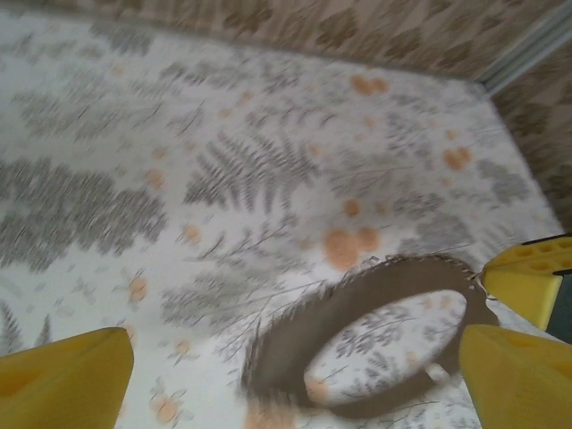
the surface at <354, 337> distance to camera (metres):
0.329
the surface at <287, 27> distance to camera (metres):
0.465
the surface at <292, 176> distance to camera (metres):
0.376
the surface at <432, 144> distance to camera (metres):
0.524
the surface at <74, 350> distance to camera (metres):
0.078
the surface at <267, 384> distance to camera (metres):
0.276
